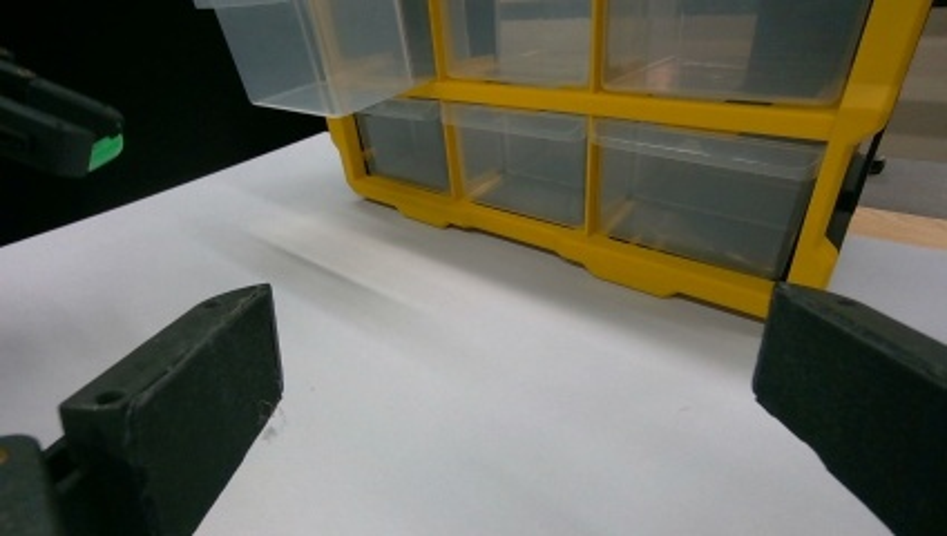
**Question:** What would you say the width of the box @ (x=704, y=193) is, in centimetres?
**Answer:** 11.0 cm

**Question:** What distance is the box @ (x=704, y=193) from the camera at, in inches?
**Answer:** 10.7 in

